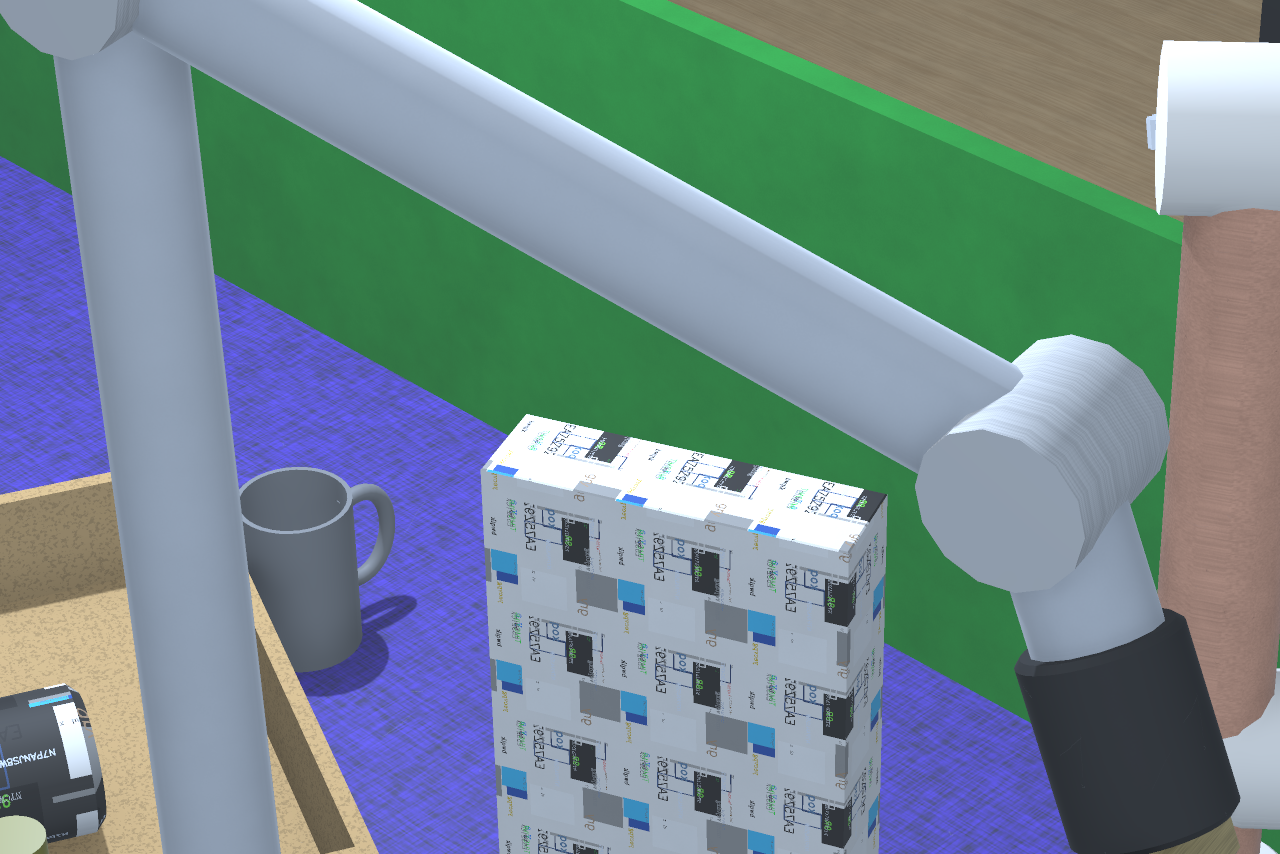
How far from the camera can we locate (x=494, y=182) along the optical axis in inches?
54.33

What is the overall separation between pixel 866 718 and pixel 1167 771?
47.6 cm

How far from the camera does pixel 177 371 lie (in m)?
1.511

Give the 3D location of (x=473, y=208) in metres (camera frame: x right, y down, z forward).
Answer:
(-0.064, -0.084, 1.391)

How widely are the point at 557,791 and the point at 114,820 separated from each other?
28.8cm

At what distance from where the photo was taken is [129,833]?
2.021 meters

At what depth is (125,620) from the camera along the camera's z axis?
2188mm

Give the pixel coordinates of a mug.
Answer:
(311,559)

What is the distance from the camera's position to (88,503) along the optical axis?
2187 mm

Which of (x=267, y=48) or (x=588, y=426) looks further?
(x=588, y=426)

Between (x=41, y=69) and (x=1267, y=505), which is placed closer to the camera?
(x=1267, y=505)

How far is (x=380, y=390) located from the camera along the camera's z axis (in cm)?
240.3

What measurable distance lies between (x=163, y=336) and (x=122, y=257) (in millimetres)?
40

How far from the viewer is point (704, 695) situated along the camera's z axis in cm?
181.5

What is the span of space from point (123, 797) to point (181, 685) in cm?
46.9

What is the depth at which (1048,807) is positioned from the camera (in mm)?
2031

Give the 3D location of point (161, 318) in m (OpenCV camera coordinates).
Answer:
(-0.197, -0.045, 1.496)

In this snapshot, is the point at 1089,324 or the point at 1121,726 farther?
the point at 1089,324
